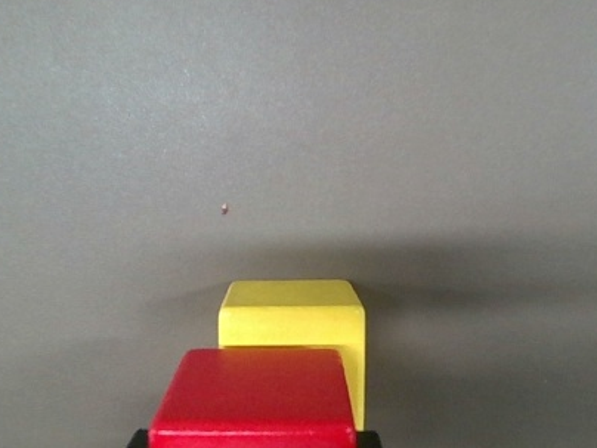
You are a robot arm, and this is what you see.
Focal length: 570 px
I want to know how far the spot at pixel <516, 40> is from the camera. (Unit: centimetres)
The depth is 22.8 cm.
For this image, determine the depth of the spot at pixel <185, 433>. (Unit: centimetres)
13.5 cm.
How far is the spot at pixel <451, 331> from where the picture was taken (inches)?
That's 9.5 in.
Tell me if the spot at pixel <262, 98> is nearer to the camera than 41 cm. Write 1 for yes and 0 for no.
1
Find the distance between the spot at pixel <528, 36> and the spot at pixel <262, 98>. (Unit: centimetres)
It's about 10.8 cm.
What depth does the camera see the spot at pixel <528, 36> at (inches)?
Depth: 9.0 in.
